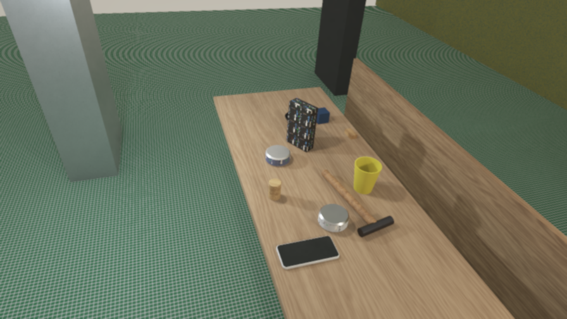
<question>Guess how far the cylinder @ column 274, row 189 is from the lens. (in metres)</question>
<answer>1.09 meters.</answer>
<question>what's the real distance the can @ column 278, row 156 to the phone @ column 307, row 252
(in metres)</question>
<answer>0.39 meters.</answer>
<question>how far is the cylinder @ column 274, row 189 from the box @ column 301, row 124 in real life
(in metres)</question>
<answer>0.30 meters.</answer>
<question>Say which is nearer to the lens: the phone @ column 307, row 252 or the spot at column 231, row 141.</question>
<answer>The phone @ column 307, row 252.</answer>
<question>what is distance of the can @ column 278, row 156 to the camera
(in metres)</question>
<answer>1.24 meters.</answer>
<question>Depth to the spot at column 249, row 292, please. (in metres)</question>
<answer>1.66 meters.</answer>
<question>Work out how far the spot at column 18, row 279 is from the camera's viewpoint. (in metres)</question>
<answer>1.65 meters.</answer>
